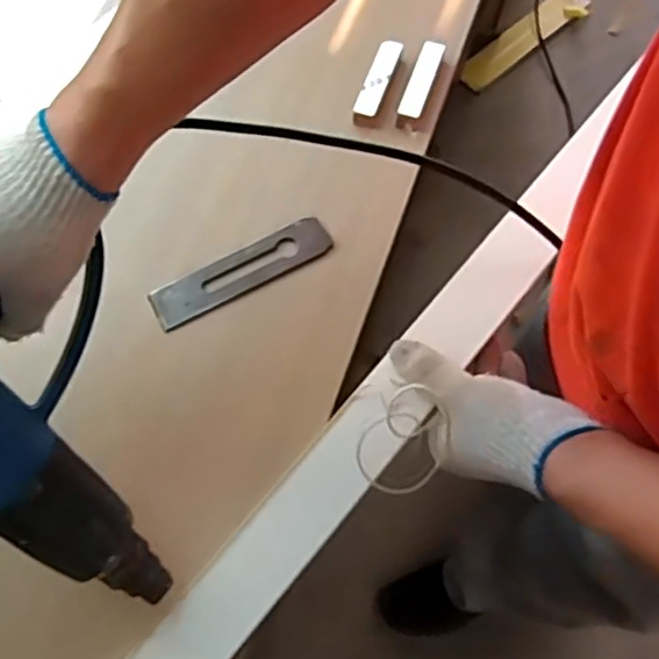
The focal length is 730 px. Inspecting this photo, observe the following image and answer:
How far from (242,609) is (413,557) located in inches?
30.64

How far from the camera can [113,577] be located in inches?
17.93

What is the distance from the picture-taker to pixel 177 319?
1.938 ft

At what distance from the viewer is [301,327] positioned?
59.7cm

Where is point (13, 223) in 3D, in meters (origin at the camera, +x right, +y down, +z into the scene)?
(-0.167, -0.056, 0.365)

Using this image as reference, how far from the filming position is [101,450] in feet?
1.752

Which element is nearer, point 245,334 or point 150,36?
point 150,36

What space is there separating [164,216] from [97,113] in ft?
0.793

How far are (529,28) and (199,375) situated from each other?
57.90 inches

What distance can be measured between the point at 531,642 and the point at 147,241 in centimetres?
95.3

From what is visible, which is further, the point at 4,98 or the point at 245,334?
the point at 4,98

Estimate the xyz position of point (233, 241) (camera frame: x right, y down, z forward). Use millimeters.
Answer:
(-84, -76, 615)

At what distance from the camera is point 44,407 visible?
43.2cm

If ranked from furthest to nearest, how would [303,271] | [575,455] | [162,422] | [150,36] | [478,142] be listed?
[478,142] > [303,271] > [162,422] > [575,455] > [150,36]

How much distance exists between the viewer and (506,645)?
1.225 meters

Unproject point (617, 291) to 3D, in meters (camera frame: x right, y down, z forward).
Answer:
(0.158, -0.023, 0.431)

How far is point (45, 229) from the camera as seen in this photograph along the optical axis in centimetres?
37.3

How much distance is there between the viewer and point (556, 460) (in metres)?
0.470

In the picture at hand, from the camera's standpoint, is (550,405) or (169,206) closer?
(550,405)

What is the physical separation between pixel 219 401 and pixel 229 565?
0.400ft

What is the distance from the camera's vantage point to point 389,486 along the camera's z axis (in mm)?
535

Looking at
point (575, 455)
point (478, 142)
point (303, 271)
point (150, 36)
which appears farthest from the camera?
point (478, 142)

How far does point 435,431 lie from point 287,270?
176 millimetres
